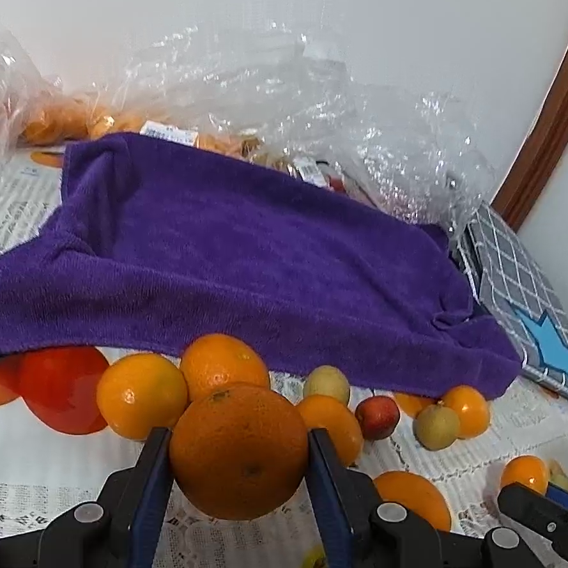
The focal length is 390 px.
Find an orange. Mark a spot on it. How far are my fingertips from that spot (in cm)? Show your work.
Where the fingertips would meet: pixel (238, 438), depth: about 13.1 cm
Orange: pixel (239, 455), depth: about 10.1 cm
Forward = object depth - fingertip depth = 10.1 - 13.1 = -3.0 cm
Right of the fingertips: about 0.0 cm
Down from the fingertips: about -0.3 cm
Straight-line distance = sqrt(forward^2 + right^2 + down^2) = sqrt((-3.0)^2 + 0.0^2 + (-0.3)^2) = 3.0 cm
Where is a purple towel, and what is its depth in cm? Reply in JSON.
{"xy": [165, 245], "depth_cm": 24.9}
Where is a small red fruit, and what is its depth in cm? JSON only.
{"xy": [378, 414], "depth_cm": 18.3}
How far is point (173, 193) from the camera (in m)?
0.307
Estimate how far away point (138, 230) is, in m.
0.251
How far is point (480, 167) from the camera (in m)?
0.383
